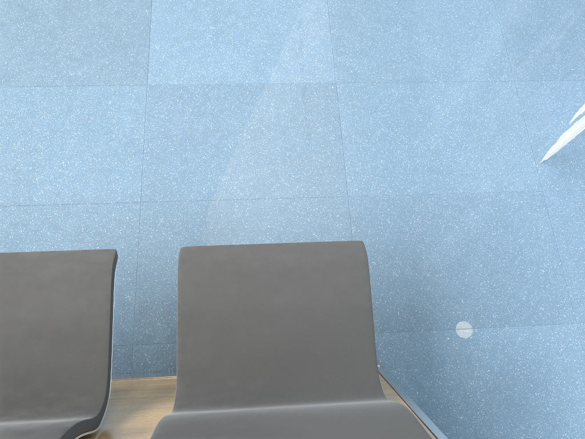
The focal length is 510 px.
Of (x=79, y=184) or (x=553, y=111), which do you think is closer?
(x=79, y=184)

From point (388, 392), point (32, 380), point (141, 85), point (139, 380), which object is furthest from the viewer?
point (141, 85)

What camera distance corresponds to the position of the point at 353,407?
1.03 meters

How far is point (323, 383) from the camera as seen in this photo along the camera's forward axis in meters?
1.22

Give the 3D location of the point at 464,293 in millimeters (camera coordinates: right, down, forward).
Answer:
(587, 253, 1734)

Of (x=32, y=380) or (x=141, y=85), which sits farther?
(x=141, y=85)

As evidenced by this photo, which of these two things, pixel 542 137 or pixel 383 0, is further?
pixel 383 0

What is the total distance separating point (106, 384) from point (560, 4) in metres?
2.35

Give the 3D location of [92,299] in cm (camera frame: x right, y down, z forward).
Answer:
(-49, 20, 125)

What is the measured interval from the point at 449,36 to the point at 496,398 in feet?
4.71

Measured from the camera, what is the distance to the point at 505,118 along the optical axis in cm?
200

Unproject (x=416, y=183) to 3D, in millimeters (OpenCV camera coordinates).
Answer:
(458, -134, 1876)

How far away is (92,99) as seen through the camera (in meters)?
1.92

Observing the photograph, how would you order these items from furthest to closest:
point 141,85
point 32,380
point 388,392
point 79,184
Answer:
point 141,85, point 79,184, point 388,392, point 32,380

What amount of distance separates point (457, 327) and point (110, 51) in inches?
65.5

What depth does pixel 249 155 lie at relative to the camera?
1876mm

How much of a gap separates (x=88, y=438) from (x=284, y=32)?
1.65m

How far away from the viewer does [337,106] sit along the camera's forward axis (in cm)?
198

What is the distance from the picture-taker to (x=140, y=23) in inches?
81.3

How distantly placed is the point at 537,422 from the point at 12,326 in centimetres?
154

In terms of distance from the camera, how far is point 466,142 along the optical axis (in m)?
1.95

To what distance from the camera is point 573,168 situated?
194cm

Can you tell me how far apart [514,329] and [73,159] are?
1.65 m
